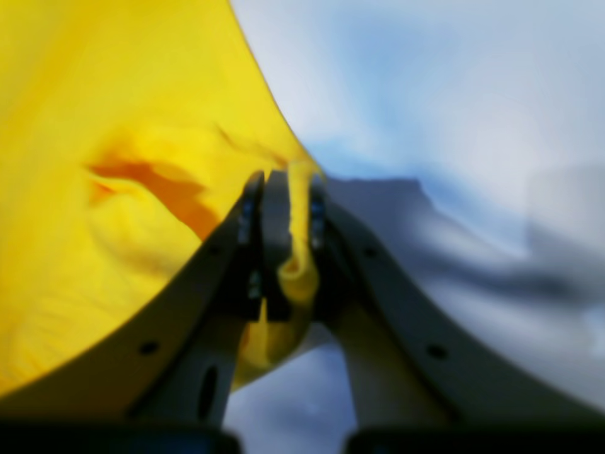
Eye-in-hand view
Q: Give me the depth of the surface at (390, 60).
A) 5.3 inches B) 2.8 inches
A: A)
Q: Report the point-to-point distance between the surface at (507, 205) and the surface at (462, 46).
A) 12.5 inches B) 2.4 inches C) 4.1 inches D) 7.2 inches
A: B)
Q: Depth reading at the surface at (529, 200)?
A) 5.0 inches B) 14.8 inches C) 8.6 inches
A: A)
Q: How far away does the surface at (541, 103) sit from the point where this was shot?
A) 4.8 inches B) 2.2 inches
A: A)
Q: Please report the distance between the lens and the surface at (507, 205).
A) 8.1 inches B) 5.2 inches
A: B)
Q: How far is the surface at (462, 46) from where the picture was taken?
A) 9.8 inches B) 19.3 inches C) 5.0 inches
A: C)
Q: how far is the surface at (526, 231) from the surface at (541, 103) in real life
A) 1.8 inches B) 1.0 inches C) 0.6 inches
A: A)
Q: What's the spatial distance between the surface at (390, 60) and the surface at (398, 31) (inches)?
A: 0.4 inches
